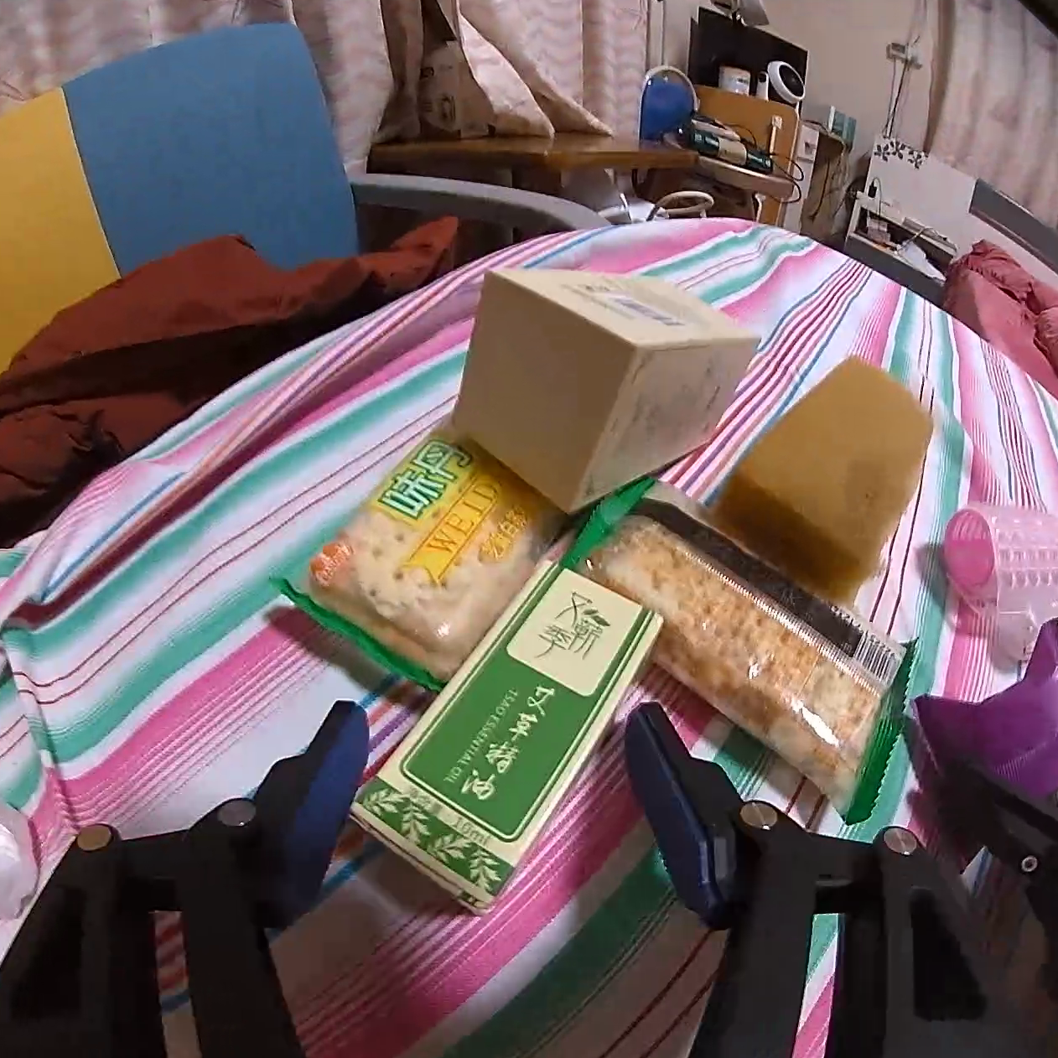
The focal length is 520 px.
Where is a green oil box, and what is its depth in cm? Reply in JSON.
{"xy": [515, 736], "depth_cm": 9.2}
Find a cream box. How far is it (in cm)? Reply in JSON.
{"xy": [603, 384], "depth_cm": 11.1}
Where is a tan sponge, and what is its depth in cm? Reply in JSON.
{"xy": [825, 484], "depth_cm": 11.6}
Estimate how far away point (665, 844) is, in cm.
8.2
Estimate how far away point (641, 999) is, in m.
0.079
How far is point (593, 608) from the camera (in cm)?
10.9
